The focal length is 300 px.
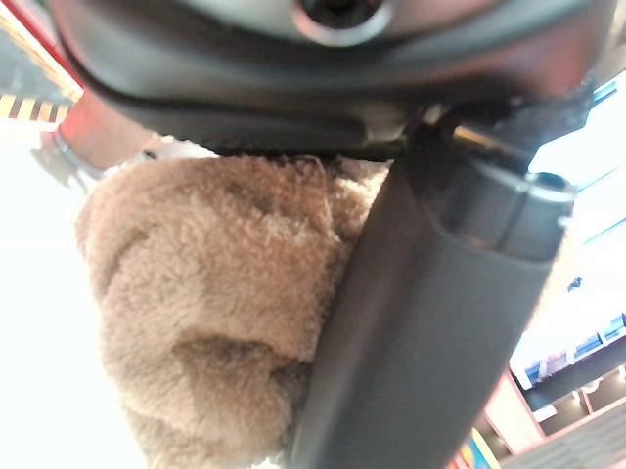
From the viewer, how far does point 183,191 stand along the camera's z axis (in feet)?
0.213

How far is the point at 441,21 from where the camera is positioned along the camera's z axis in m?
0.044

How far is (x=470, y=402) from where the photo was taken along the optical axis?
0.064 meters

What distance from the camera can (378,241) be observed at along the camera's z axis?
0.213 ft

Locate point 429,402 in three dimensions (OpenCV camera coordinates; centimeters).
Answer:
(2.2, 3.4, 6.4)

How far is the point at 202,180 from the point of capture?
0.067m

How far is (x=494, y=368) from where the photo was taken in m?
0.062

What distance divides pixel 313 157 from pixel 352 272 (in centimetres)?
2.9

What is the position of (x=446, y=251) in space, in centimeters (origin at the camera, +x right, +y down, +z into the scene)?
(2.2, 0.1, 5.6)

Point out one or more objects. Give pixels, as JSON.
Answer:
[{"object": "cloth", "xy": [204, 314]}]

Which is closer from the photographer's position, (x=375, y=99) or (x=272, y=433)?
(x=375, y=99)

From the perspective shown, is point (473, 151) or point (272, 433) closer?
point (473, 151)

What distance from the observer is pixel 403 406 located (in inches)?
2.59

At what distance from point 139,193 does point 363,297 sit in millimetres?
55

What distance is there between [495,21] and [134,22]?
0.172 feet

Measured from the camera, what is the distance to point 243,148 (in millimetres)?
70

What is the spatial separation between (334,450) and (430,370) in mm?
32
